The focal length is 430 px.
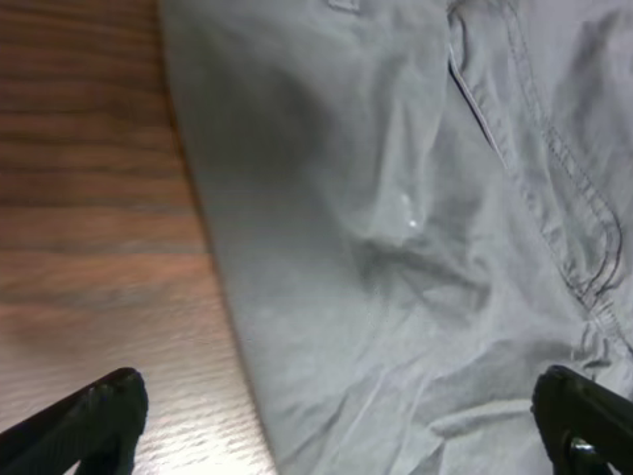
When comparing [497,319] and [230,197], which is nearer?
[230,197]

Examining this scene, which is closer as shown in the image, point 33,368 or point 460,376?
point 33,368

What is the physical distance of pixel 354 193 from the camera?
19.8 centimetres

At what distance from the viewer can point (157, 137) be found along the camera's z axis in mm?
163

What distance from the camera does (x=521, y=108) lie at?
0.24 metres

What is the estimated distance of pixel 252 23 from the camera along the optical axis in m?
0.18

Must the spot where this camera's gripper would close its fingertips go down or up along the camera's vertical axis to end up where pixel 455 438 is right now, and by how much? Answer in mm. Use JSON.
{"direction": "down", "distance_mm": 74}

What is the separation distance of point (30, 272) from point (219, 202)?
0.220 ft

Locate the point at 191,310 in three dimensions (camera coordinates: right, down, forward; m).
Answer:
(-0.048, 0.028, 0.169)

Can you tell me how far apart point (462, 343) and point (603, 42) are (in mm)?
225

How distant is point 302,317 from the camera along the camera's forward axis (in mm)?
188

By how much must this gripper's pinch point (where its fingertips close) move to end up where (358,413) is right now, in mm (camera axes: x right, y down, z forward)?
(15, 49, 105)

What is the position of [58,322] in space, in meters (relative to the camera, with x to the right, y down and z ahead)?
(-0.088, 0.029, 0.151)

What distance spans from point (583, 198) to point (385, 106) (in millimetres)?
153

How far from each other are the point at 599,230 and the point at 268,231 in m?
0.22

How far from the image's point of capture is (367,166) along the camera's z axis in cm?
20.0

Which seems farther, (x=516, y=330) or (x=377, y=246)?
(x=516, y=330)

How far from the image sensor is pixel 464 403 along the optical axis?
0.23 meters

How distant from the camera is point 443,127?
0.22 meters

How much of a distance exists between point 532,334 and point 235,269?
0.591 feet

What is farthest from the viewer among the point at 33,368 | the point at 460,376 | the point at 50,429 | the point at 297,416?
the point at 460,376

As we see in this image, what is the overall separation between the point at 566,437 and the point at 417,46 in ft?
0.62

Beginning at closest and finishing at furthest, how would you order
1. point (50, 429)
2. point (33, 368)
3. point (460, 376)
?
1. point (50, 429)
2. point (33, 368)
3. point (460, 376)

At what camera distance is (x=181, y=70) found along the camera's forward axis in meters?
0.17

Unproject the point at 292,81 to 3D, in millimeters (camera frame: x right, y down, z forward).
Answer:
(-10, -67, 185)

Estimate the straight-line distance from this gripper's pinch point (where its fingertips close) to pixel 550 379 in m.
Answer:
0.04

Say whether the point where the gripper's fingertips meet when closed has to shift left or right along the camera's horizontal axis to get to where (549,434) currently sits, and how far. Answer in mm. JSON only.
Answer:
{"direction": "right", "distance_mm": 45}
